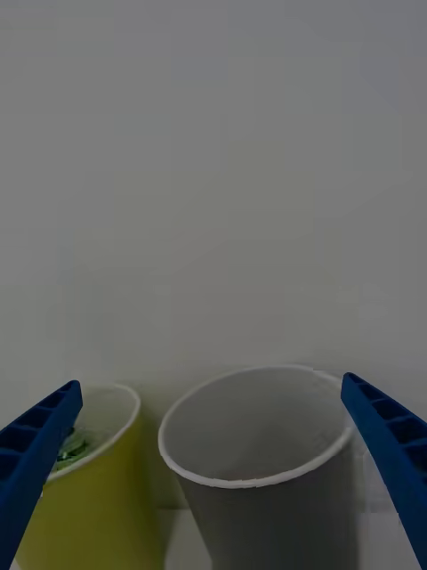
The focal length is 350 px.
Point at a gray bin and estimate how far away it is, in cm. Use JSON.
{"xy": [258, 468], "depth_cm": 46.2}
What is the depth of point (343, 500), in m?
0.326
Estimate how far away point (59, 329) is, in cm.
52.3
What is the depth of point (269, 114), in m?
0.390
